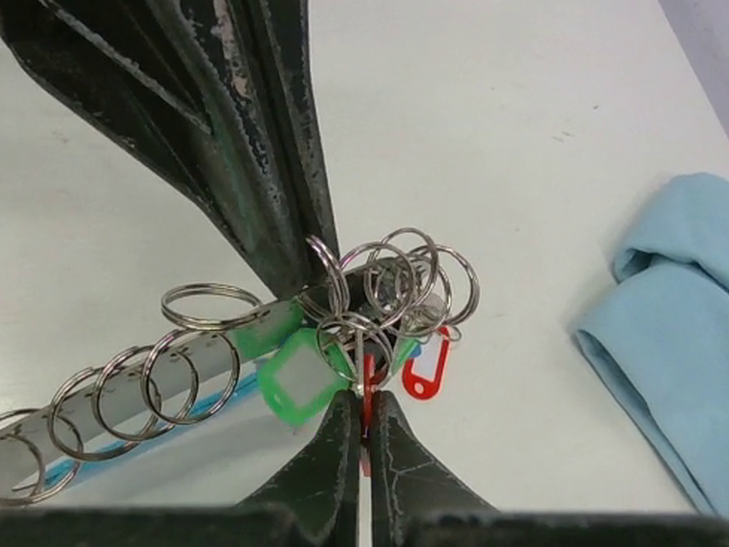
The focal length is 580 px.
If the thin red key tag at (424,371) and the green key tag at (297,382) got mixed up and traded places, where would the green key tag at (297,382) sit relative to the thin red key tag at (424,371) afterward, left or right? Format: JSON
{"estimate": "right"}
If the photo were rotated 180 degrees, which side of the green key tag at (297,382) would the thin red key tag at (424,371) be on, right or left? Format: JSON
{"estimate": "left"}
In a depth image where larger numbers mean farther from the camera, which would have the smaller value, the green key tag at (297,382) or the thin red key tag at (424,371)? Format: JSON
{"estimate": "the green key tag"}
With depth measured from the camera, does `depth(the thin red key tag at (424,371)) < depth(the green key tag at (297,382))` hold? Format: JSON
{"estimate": "no"}
